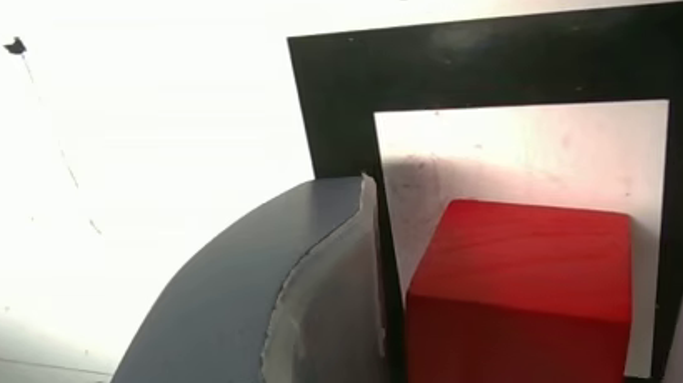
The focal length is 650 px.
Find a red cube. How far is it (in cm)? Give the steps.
Location: (517, 317)
Opposite edges: (407, 315), (628, 329)
Apparent span = sqrt((628 - 407)^2 + (329 - 315)^2) = 221 px
Actual span: about 3.9 cm
Depth = focal length * actual span / apparent span = 650 * 3.9 / 221 = 11.5 cm
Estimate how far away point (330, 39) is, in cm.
14.3
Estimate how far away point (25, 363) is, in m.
0.247
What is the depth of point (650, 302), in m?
0.149
